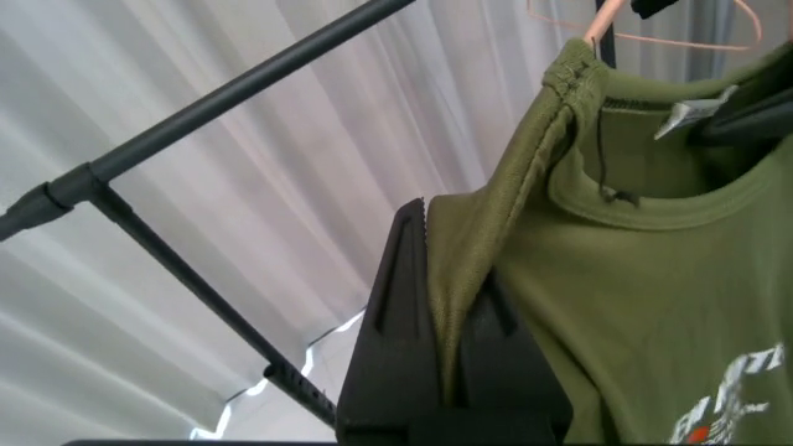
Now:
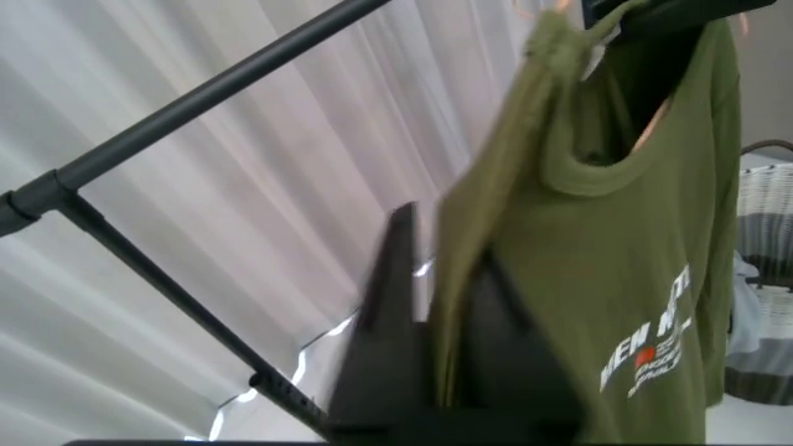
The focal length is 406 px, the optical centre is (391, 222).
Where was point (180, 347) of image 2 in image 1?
[191, 340]
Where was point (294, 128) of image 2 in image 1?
[307, 127]
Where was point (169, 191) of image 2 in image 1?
[184, 187]
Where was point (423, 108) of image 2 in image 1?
[434, 109]
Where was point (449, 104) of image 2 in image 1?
[460, 106]
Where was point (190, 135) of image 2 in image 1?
[208, 134]
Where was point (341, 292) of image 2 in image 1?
[349, 290]
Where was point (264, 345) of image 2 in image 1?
[273, 340]
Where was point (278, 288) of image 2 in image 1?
[288, 284]
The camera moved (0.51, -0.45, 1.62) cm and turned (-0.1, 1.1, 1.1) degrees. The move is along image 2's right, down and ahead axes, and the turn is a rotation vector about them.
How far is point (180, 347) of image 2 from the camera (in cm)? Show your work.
In image 1: (191, 340)
Lens distortion: small
Corrected for the turn = (191, 340) rotated by (0.1, -1.1, -1.1) degrees = (184, 344)
Shift in x = 184 - 180 = 4 px, too small to triangulate
Depth ≈ 137.5 cm
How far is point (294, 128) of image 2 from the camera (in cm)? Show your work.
In image 1: (307, 127)
Lens distortion: small
Corrected for the turn = (307, 127) rotated by (0.1, -1.1, -1.1) degrees = (297, 128)
Shift in x = 297 - 294 = 3 px, too small to triangulate
Depth ≈ 121.7 cm
